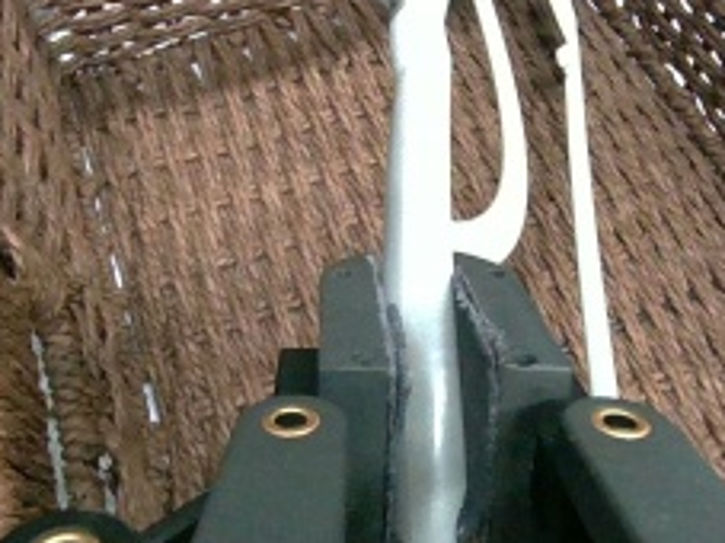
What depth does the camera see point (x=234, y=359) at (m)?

0.245 m

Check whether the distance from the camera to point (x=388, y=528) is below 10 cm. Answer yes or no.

Yes

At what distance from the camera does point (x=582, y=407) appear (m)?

0.077 m

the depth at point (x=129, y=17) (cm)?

28.4 cm

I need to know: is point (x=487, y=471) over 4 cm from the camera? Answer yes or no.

Yes

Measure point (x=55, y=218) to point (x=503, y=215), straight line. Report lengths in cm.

12.8 cm

